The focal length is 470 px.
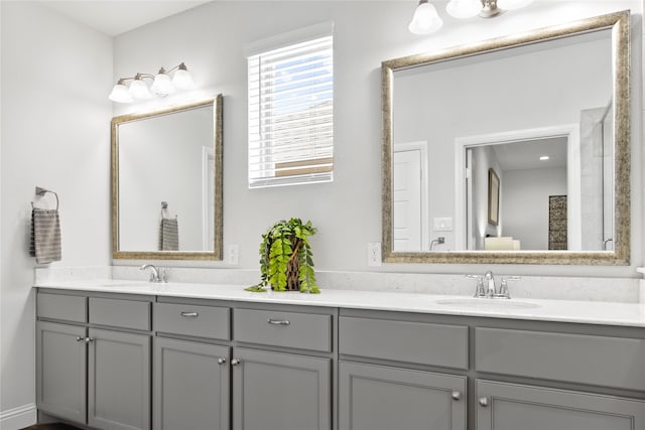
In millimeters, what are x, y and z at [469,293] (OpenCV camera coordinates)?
(669, 359, 2160)

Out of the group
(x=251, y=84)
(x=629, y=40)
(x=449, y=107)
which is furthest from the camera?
(x=251, y=84)

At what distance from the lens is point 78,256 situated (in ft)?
10.4

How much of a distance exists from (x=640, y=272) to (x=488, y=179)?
2.26ft

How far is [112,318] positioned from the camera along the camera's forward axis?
8.41 ft

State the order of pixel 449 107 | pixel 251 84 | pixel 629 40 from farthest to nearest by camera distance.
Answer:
pixel 251 84 → pixel 449 107 → pixel 629 40

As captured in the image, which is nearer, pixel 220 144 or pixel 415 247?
pixel 415 247

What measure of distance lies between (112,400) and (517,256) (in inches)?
86.7

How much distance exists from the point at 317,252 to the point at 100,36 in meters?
2.30

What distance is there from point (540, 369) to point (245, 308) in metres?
1.21

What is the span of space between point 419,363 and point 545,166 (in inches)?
40.0

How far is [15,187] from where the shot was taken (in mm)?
2826

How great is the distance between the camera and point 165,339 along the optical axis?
236cm

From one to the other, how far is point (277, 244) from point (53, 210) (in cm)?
156

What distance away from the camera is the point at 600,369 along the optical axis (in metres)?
1.46

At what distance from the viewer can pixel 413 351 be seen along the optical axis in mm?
1738

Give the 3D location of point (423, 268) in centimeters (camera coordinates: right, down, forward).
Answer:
(49, 26, 229)

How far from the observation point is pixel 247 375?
6.88 feet

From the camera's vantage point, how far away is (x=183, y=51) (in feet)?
10.3

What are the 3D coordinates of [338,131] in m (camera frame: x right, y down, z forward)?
(0.08, -0.45, 2.54)

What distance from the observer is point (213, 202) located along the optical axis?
2.93 m

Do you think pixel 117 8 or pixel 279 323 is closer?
pixel 279 323
